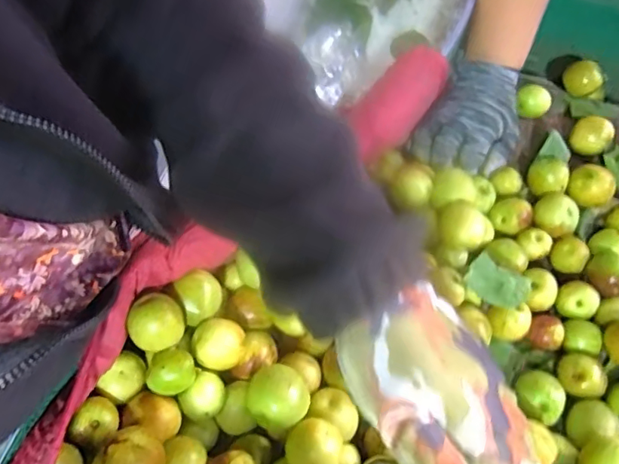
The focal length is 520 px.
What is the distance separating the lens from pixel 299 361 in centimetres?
41.1

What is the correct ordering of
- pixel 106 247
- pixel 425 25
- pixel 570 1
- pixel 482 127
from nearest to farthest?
pixel 106 247 → pixel 482 127 → pixel 570 1 → pixel 425 25

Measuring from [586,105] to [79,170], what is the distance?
1.842ft

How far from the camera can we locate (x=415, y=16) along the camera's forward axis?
25.21 inches

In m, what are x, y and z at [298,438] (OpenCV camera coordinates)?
(-0.008, 0.144, 0.365)

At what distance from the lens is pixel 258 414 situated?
1.215ft

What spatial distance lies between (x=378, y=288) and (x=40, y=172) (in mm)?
147

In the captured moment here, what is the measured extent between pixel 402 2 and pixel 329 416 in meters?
0.502

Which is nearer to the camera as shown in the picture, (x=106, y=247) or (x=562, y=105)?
(x=106, y=247)

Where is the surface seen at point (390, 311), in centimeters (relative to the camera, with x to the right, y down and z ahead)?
(3.8, 3.7, 24.3)

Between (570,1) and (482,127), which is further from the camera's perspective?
(570,1)

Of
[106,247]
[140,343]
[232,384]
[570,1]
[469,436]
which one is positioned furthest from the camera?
[570,1]

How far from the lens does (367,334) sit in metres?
0.239

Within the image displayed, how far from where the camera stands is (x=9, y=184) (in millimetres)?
186

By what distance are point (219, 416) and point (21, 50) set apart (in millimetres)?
296

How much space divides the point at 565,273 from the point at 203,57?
0.379 meters

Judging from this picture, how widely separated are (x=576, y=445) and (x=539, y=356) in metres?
0.077

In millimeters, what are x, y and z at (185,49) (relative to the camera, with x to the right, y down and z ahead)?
(-59, -86, 246)

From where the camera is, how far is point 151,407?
1.173 ft

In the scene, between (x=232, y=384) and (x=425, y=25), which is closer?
(x=232, y=384)

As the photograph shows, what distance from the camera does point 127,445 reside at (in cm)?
32.1

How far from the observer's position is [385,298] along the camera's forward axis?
0.241 m

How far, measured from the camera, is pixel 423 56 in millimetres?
468
